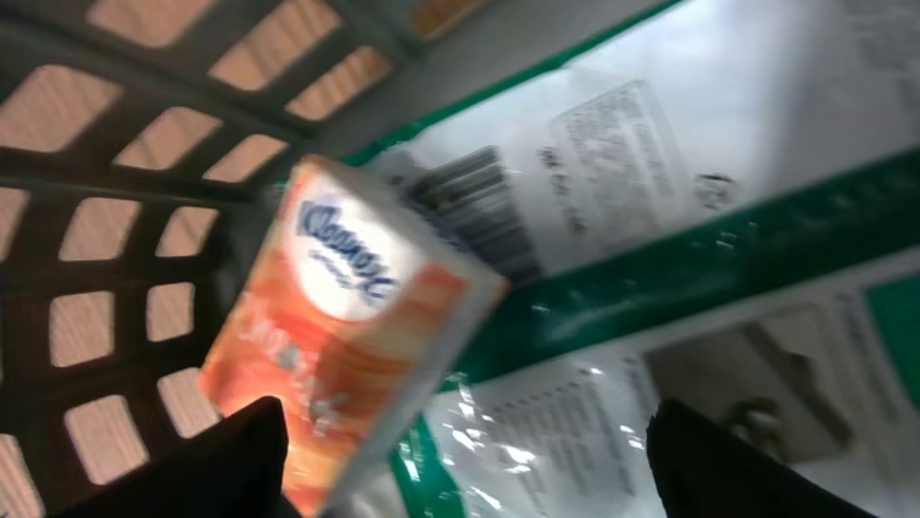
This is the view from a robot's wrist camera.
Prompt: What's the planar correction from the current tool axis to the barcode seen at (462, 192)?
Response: right 0.0 cm and up 3.4 cm

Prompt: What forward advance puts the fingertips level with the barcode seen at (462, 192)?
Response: 4.6 cm

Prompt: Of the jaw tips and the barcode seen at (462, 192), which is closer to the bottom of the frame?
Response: the jaw tips

